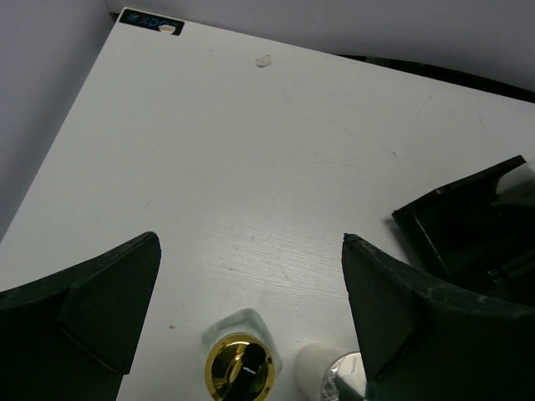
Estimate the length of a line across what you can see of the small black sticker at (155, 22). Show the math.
Actual size ≈ 11.0 cm
Edge pixels: (121, 14), (182, 29)
Apparent size = √((182 − 121)² + (29 − 14)²) = 63 px
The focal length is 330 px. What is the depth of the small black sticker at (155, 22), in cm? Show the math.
Distance from the camera = focal length × actual size ÷ apparent size = 330 × 11.0 ÷ 63 = 57.6 cm
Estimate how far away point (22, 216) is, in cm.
44.3
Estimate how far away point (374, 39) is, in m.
0.568
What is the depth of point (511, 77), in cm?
58.2
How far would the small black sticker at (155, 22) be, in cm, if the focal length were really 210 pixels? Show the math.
Distance from the camera = focal length × actual size ÷ apparent size = 210 × 11.0 ÷ 63 = 36.7 cm
